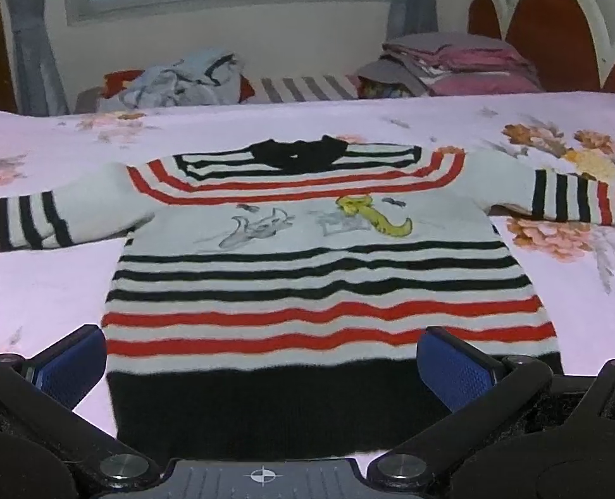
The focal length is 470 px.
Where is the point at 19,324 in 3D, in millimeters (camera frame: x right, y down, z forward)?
(-282, 80, 404)

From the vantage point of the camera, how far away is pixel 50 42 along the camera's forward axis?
74.65 inches

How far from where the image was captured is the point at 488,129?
85.6 centimetres

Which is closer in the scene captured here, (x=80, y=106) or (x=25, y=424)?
(x=25, y=424)

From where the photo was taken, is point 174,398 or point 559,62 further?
point 559,62

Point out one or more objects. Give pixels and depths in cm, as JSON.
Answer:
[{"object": "pink flowered bed", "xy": [24, 285], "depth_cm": 45.2}, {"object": "striped sweater", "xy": [315, 279], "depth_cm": 48.3}]

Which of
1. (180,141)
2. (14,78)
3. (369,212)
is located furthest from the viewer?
(14,78)

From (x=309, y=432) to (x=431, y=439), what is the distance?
28.1 centimetres

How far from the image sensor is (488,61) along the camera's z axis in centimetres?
145.7

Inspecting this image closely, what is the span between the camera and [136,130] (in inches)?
32.70

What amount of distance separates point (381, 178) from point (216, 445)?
1.516 ft

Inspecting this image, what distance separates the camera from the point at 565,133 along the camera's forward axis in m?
0.848

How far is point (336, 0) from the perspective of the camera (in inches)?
82.32

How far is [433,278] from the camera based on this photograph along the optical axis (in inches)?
18.99

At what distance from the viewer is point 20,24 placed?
5.594ft

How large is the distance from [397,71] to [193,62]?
822 millimetres

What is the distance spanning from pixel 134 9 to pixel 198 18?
0.322 meters

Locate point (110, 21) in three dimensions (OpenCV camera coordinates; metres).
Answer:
(-0.920, -1.074, 1.918)
